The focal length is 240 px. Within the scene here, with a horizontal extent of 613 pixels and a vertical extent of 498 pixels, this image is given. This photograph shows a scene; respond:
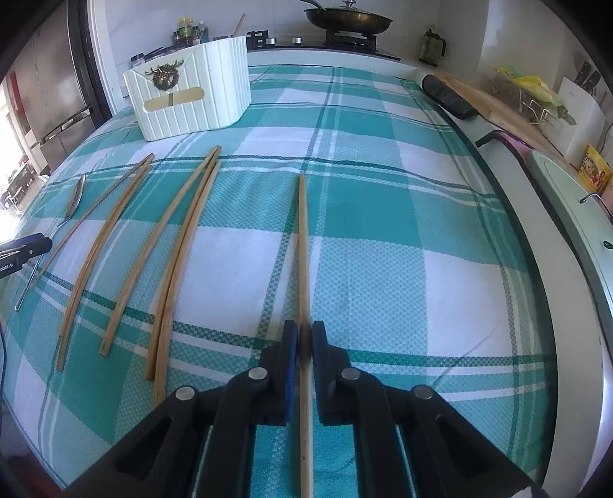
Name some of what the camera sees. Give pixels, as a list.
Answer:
- pan (348, 19)
- cutting board (494, 111)
- spoon (75, 199)

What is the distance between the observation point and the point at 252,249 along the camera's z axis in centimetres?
15.6

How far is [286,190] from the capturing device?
0.621 ft

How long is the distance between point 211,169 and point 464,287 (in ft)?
0.79

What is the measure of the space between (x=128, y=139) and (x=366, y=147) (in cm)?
38.5

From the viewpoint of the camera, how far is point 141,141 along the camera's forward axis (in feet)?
0.87

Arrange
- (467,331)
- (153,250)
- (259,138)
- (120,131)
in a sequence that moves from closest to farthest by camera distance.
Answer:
(467,331), (153,250), (259,138), (120,131)

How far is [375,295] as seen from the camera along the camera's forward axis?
13.9 centimetres

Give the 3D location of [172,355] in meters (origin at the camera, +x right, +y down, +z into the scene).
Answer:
(-0.076, 0.053, 0.116)

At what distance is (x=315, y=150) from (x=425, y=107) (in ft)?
1.02

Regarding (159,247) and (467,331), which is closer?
(467,331)

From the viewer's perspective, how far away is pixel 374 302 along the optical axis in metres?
0.14

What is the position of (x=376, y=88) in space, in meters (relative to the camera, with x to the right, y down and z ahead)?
(0.156, -0.375, 0.379)

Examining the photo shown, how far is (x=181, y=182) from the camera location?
7.85 inches

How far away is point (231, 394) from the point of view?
0.203 feet

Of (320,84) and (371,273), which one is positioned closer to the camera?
(371,273)

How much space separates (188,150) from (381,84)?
0.47 m

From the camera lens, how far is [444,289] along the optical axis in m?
0.14
